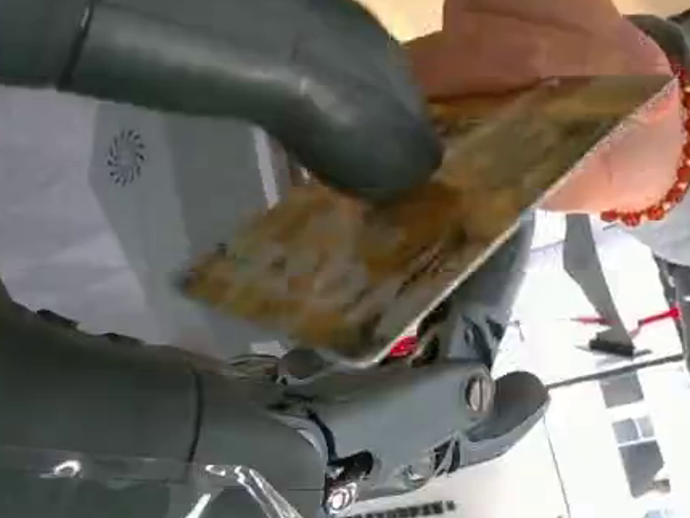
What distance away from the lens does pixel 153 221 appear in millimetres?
1073

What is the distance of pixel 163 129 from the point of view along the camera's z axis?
42.17 inches

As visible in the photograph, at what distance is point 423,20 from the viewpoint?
0.436 metres

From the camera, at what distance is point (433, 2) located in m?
0.419

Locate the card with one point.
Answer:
(412, 219)
